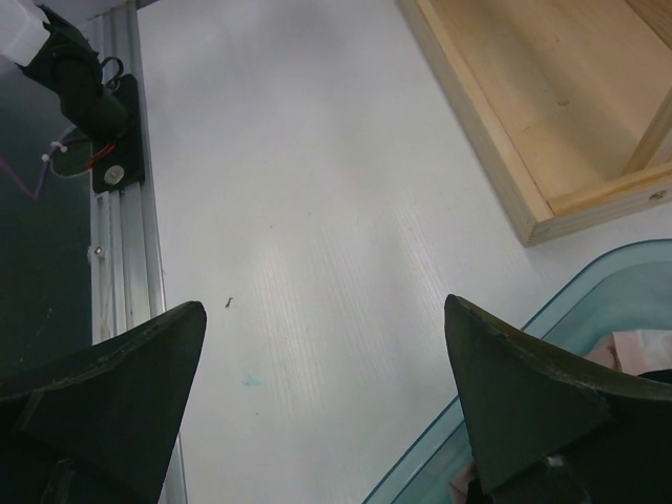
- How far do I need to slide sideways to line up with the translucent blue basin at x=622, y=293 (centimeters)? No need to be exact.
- 22 centimeters right
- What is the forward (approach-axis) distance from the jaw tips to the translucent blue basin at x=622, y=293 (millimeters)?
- 91 millimeters
